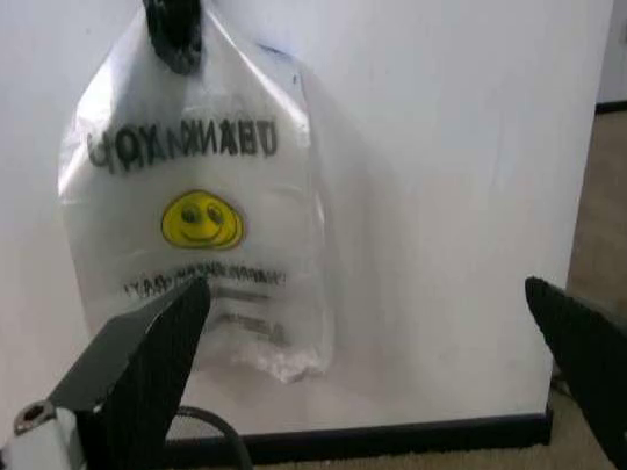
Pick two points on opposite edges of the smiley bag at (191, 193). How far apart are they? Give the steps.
Physical size ≈ 29.0 cm
Endpoints: (60, 204), (313, 183)
Size in pixels = √((313 − 60)² + (204 − 183)²) = 254 px
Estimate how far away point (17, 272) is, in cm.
57.2
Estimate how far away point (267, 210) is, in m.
0.471
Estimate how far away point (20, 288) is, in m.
0.581
